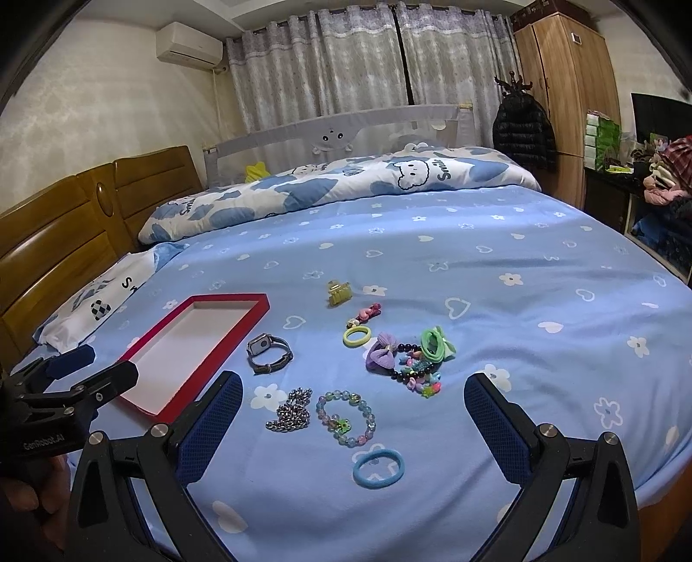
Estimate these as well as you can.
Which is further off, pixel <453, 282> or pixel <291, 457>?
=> Pixel <453, 282> is further away.
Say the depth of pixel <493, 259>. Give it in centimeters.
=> It's 46.6cm away.
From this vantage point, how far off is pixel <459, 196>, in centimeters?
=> Somewhere near 91.0cm.
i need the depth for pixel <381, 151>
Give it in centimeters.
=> That's 152.3cm.
